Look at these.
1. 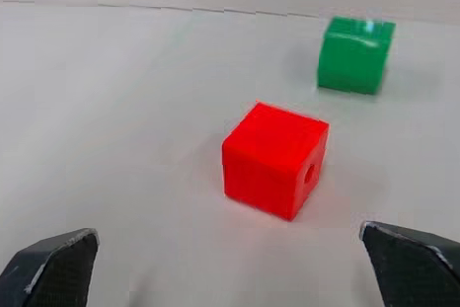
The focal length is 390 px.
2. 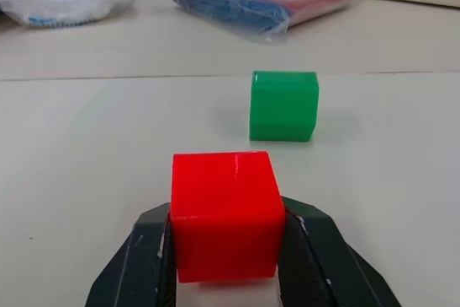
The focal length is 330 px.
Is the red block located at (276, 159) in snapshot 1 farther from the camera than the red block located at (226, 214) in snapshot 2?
yes
